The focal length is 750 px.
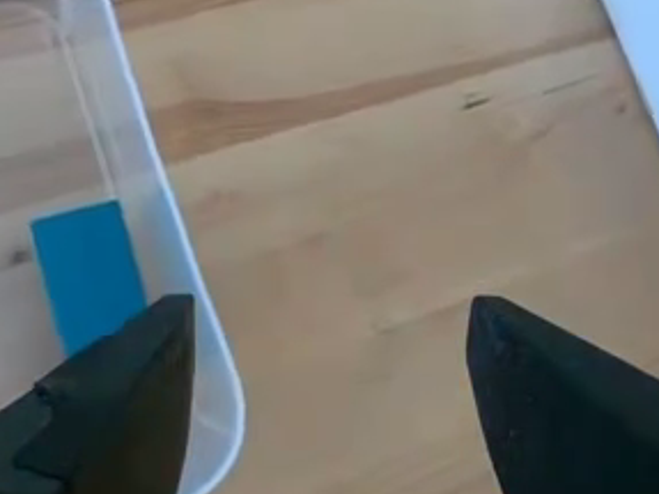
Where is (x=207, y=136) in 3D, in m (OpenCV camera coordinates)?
(-0.049, -0.044, 0.290)

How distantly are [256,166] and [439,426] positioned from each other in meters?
0.12

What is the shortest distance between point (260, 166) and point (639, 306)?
0.572 ft

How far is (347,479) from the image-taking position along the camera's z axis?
0.931 ft

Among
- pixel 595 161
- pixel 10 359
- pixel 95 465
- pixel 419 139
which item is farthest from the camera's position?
pixel 595 161

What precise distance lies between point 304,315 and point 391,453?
6.2cm

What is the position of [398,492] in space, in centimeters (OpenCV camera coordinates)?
(2.5, 9.2, 28.8)

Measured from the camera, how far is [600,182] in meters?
0.34

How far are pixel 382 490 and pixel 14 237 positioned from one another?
6.51 inches

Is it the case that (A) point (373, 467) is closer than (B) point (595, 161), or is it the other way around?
(A) point (373, 467)

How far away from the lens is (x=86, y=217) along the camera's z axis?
0.24 metres

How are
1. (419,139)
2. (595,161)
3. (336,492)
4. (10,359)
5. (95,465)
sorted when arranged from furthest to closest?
(595,161)
(419,139)
(336,492)
(10,359)
(95,465)

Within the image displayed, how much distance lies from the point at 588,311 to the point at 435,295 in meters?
0.07

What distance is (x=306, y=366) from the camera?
0.939 ft

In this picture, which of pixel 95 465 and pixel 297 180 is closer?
pixel 95 465

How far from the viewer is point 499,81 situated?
1.087ft

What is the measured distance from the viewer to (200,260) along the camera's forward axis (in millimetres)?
281

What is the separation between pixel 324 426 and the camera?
28.5 centimetres

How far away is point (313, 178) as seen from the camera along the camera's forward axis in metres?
0.30

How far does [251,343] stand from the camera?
0.28 metres

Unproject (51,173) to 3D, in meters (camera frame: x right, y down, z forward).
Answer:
(-0.104, -0.027, 0.270)

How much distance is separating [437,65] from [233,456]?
7.84 inches
